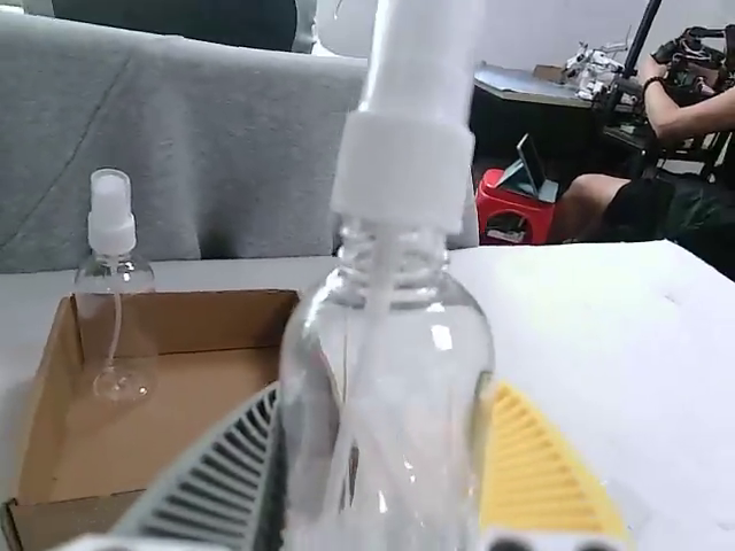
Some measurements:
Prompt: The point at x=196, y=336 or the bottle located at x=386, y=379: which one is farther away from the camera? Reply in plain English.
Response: I'd go with the point at x=196, y=336.

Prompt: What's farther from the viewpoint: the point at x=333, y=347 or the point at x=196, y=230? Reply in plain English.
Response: The point at x=196, y=230 is further.

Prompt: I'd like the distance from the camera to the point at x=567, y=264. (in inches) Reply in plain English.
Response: It's 22.9in away.

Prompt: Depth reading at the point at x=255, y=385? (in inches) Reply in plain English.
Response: Close to 14.0in.

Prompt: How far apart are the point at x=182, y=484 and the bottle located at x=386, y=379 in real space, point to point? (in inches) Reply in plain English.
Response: Looks like 1.5in.

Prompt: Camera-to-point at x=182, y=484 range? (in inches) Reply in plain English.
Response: I'd estimate 3.3in.

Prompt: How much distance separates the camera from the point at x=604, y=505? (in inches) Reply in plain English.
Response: The camera is 3.3in from the point at x=604, y=505.

